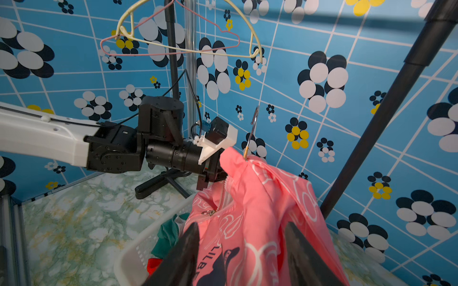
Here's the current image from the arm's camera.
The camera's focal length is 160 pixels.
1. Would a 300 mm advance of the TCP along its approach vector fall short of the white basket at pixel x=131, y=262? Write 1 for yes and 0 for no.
0
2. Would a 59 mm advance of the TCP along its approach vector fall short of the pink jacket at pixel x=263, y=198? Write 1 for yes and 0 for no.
0
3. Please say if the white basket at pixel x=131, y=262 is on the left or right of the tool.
Left, as far as I can tell.
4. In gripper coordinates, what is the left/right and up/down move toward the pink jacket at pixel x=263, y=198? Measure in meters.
Move 0.022 m to the right and 0.022 m down.
